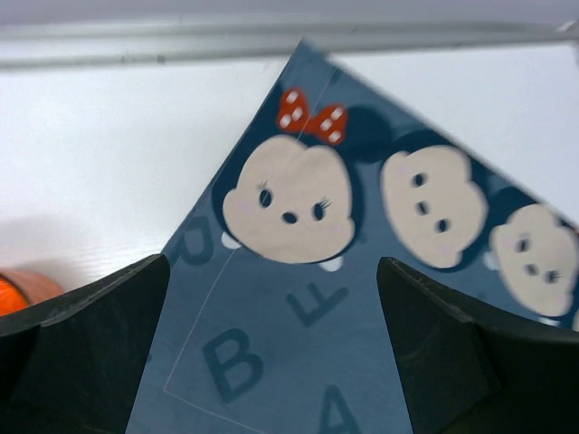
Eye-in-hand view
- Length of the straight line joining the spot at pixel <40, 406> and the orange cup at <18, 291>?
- Around 21.5 centimetres
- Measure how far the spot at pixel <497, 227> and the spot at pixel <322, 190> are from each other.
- Around 23.7 centimetres
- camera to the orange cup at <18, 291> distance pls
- Around 24.1 centimetres
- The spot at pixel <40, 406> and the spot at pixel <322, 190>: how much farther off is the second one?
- Around 30.9 centimetres
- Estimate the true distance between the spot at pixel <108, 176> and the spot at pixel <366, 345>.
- Around 30.4 centimetres
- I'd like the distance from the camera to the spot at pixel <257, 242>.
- Around 35.2 centimetres
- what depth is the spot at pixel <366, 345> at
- Around 36.5 centimetres
